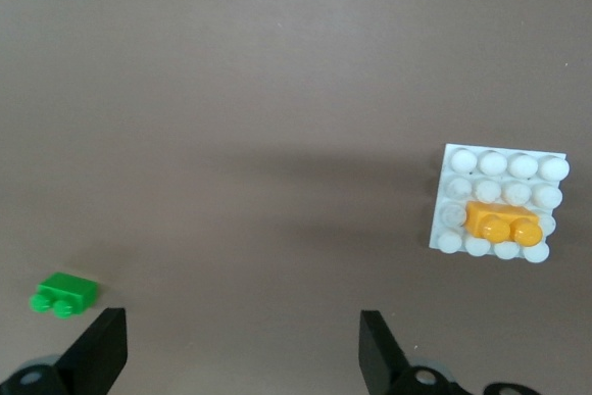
the green two-stud brick z-depth - 0.513 m
the green two-stud brick real width - 0.074 m
the block depth - 0.407 m
